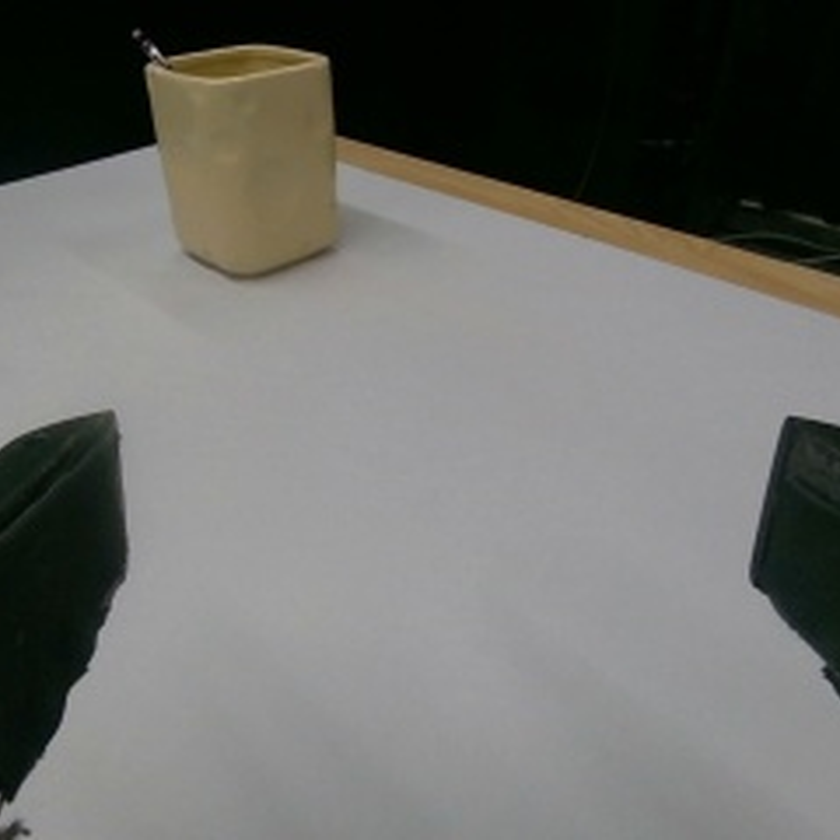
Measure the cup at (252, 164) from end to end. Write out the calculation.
Actual size ≈ 13.8 cm
Edge pixels: (233, 46), (270, 270)
Size in the image = √((270 - 233)² + (270 - 46)²) = 227 px
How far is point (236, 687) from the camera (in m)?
0.220
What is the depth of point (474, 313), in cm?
40.0
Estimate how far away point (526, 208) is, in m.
0.578
